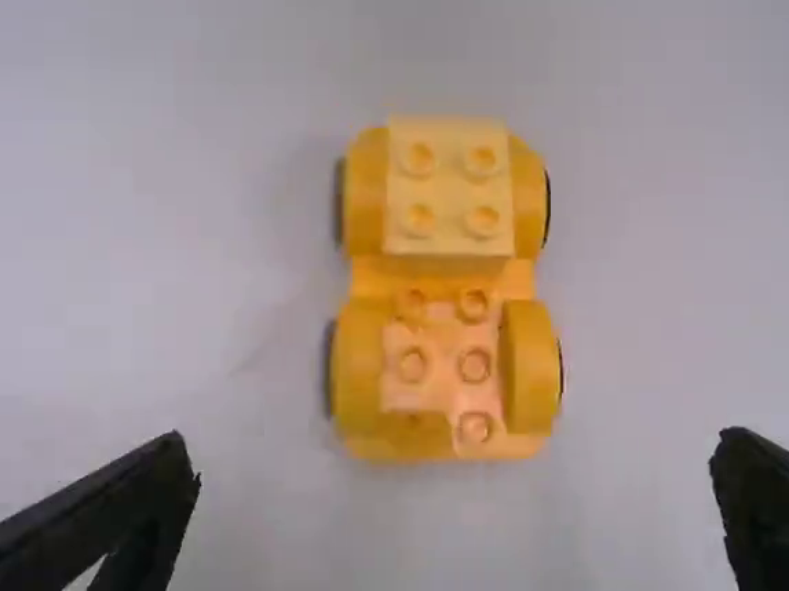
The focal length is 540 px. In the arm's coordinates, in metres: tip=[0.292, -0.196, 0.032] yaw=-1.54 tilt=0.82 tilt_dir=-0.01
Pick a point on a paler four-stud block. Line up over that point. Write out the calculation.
Paler four-stud block: at (448, 193)
Where the gripper would land: (447, 463)
Offset right in the image ≈ 0.000 m
Offset up in the image ≈ 0.068 m
Image right, in the arm's axes = (cos(yaw), sin(yaw)) = (cos(-1.54), sin(-1.54)) = (0.031, -1.000)
Image up, in the arm's axes = (-sin(yaw), cos(yaw)) = (1.000, 0.031)
Move = offset right × image right + offset up × image up = 0.000 × (0.031, -1.000) + 0.068 × (1.000, 0.031) = (0.068, 0.002) m
New position = tip + move = (0.292, -0.196) + (0.068, 0.002) = (0.360, -0.194) m
Length of the move = √(0.068² + 0.002²) = 0.068 m
Lined up before moving (within 0.02 m)? 0.068 ≥ 0.02, so no
